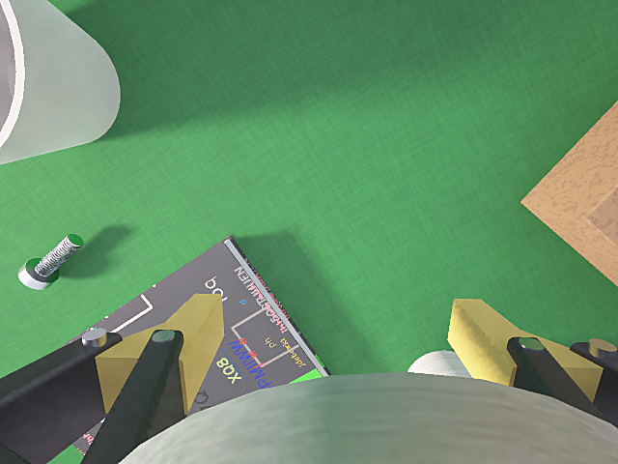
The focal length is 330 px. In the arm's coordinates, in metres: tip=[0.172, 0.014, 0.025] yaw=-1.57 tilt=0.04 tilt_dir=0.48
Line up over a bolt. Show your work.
Bolt: pixel (46, 267)
Going straight down, the gripper lands at: (328, 232)
Error right in the image ≈ -0.170 m
Error up in the image ≈ -0.021 m
Image right, in the arm's axes = (cos(yaw), sin(yaw)) = (cos(-1.57), sin(-1.57)) = (0.001, -1.000)
Image up, in the arm's axes = (-sin(yaw), cos(yaw)) = (1.000, 0.001)
Move = error right · image right + error up · image up = -0.170 · (0.001, -1.000) + (-0.021) · (1.000, 0.001) = (-0.021, 0.170) m
Goal = tip + move = (0.172, 0.014) + (-0.021, 0.170) = (0.151, 0.184) m
Length of the move = √((-0.021)² + 0.170²) = 0.171 m
Lined up before moving (within 0.02 m)? 0.171 ≥ 0.02, so no
